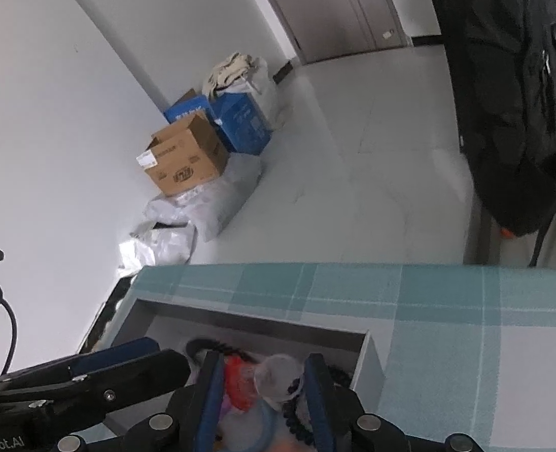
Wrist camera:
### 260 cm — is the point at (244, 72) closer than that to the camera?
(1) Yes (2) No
(1)

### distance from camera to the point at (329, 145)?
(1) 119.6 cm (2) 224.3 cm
(1)

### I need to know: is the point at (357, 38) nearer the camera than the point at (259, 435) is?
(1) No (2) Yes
(1)

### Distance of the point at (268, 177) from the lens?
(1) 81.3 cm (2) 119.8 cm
(2)

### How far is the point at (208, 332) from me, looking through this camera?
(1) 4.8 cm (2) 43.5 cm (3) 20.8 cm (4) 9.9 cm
(3)

